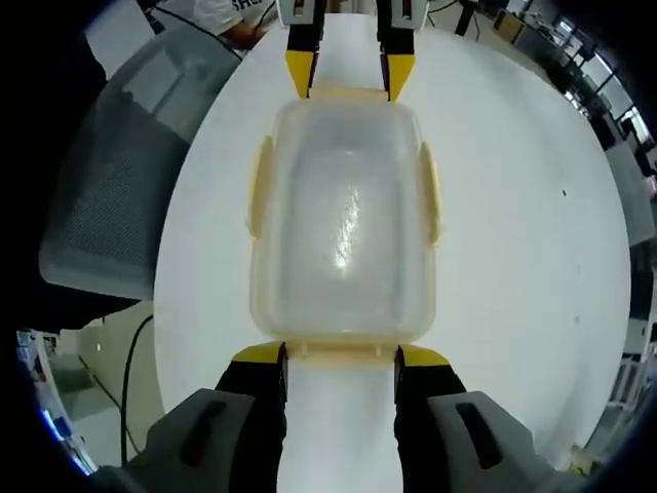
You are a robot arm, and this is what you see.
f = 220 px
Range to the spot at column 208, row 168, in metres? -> 0.219 m or so.
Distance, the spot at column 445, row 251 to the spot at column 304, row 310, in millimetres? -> Estimated: 142 mm.
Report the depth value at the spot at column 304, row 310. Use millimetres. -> About 177 mm from the camera.
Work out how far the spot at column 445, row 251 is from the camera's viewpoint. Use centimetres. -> It's 19.3 cm away.
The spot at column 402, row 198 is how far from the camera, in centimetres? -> About 19.5 cm.
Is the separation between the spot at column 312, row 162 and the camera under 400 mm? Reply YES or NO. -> YES
